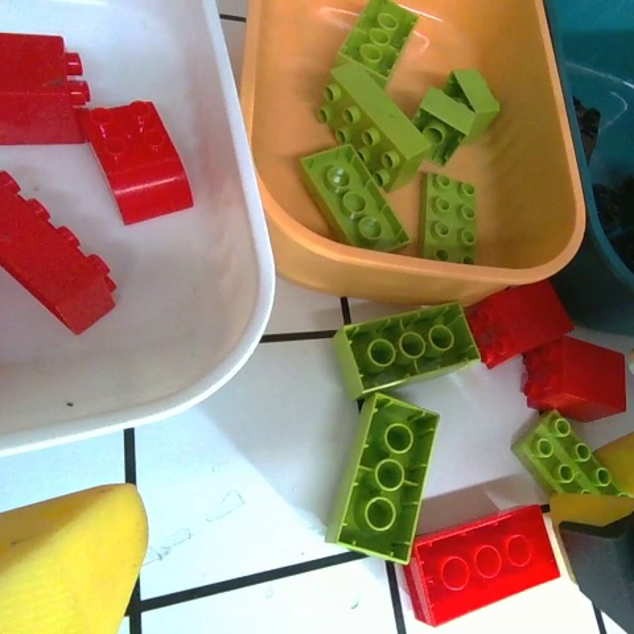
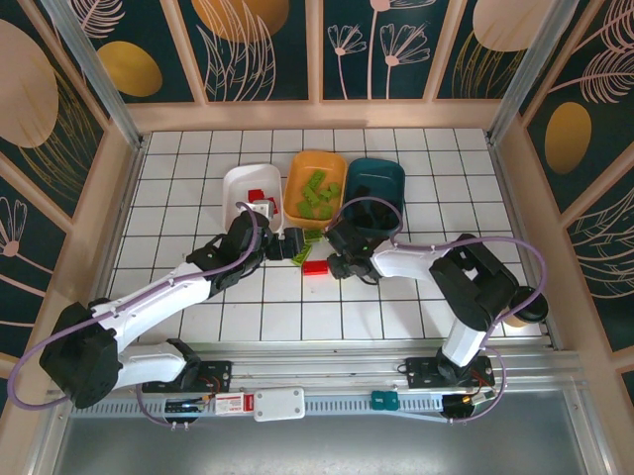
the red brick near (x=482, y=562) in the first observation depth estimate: 8.6 inches
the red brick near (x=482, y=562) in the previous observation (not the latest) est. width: 1.3 inches
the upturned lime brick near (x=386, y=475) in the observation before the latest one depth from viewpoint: 8.8 inches
